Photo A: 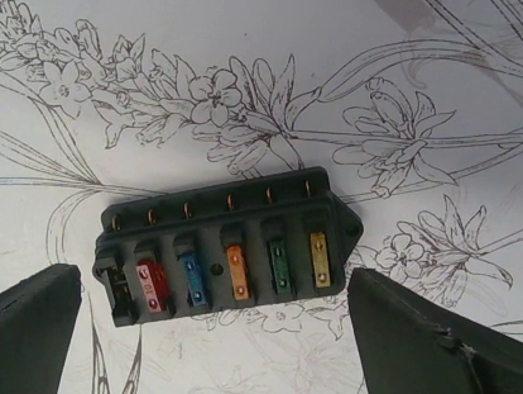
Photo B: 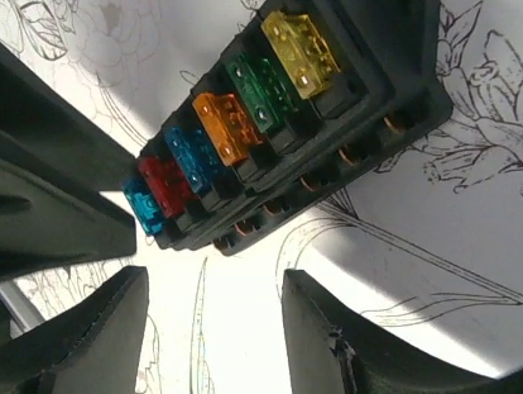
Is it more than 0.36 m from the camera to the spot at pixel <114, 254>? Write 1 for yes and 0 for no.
0

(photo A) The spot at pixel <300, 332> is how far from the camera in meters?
0.221 m

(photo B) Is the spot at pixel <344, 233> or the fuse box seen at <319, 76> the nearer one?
The fuse box seen at <319, 76>

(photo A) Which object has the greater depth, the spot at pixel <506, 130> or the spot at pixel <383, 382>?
The spot at pixel <506, 130>

